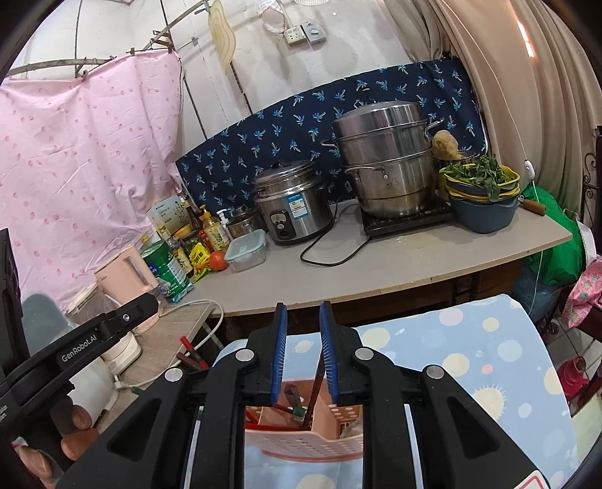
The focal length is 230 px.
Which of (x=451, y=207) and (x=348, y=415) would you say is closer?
(x=348, y=415)

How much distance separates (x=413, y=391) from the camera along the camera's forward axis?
0.06 m

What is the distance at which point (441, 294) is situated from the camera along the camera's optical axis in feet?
1.93

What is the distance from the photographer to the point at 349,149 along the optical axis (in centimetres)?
59.2

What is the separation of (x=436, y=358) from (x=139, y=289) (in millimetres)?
768

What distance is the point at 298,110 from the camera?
824 millimetres

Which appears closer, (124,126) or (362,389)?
(362,389)

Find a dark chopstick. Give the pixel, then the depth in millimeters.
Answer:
(316, 391), 187 millimeters

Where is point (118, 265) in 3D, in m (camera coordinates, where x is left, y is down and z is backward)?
(0.535, 0.035, -0.521)

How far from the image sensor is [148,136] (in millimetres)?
787

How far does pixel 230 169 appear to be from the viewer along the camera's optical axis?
1.01m

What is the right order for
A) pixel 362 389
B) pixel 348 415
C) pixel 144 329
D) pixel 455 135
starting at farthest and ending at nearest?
pixel 455 135
pixel 144 329
pixel 348 415
pixel 362 389

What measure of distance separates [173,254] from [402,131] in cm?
88.6

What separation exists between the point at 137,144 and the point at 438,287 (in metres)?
1.27

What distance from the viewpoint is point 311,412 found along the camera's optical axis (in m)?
0.19

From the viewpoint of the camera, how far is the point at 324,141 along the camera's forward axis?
87.7 centimetres

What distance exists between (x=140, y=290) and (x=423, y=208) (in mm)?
881

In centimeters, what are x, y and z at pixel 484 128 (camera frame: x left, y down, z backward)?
(-71.1, -48.9, -60.4)
